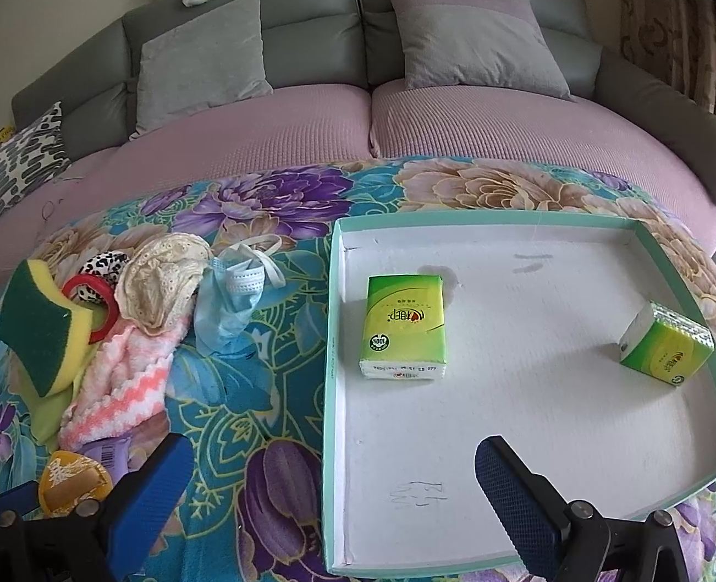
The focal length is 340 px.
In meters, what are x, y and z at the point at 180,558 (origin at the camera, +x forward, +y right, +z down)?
(0.122, -0.096, 0.143)

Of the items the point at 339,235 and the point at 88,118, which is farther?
the point at 88,118

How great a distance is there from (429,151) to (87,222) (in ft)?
1.723

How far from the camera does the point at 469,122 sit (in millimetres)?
463

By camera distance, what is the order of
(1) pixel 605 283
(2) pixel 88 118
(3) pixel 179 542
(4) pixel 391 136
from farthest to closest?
(2) pixel 88 118
(4) pixel 391 136
(1) pixel 605 283
(3) pixel 179 542

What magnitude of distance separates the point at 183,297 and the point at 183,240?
0.059 meters

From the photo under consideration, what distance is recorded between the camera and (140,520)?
0.191 feet

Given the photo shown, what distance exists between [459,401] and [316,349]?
0.306 feet

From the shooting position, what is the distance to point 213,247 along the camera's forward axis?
0.298 meters

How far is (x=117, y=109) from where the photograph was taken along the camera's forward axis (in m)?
0.805

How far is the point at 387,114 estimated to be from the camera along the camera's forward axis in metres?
0.566

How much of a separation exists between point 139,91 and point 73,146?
42.7 cm

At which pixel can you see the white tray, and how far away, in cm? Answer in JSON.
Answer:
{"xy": [334, 389], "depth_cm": 17.1}

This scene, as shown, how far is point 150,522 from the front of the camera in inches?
2.45

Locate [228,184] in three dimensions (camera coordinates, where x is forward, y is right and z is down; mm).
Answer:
(383, -156, -136)

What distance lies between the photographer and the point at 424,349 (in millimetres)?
175

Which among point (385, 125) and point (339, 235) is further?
point (385, 125)

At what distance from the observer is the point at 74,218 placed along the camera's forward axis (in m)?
0.440
